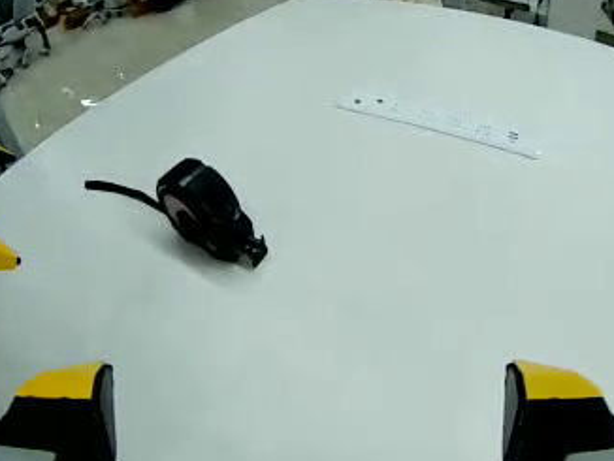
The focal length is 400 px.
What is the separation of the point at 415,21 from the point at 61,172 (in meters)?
0.790

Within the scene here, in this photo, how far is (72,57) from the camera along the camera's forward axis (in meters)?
3.271

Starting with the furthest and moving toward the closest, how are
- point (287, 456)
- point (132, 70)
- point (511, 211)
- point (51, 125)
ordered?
point (132, 70), point (51, 125), point (511, 211), point (287, 456)

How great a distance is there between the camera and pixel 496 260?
34.1 centimetres

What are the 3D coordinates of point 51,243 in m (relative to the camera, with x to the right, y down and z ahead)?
(-0.308, 0.025, 0.414)

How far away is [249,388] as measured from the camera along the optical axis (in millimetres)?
286

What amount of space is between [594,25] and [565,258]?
2998 mm

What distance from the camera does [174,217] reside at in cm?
37.0

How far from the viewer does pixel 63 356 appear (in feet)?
1.016

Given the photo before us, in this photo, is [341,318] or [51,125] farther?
[51,125]

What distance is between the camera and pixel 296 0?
100.7 centimetres

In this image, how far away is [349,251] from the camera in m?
0.370

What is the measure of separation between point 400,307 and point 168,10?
4663 millimetres

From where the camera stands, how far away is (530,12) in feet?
7.208

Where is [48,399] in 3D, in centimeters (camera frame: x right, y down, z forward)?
(-6.9, 4.8, 8.4)

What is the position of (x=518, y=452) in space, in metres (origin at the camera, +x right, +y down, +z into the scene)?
(0.050, 0.056, 0.076)

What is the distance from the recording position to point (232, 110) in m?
0.575

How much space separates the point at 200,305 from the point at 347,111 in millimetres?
342

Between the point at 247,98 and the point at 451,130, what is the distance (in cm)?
31.3

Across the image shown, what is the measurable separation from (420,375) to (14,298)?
1.376 ft

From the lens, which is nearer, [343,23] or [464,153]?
[464,153]

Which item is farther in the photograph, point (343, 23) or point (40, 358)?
point (343, 23)

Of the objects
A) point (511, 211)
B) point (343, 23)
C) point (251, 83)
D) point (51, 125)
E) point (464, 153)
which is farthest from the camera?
point (51, 125)
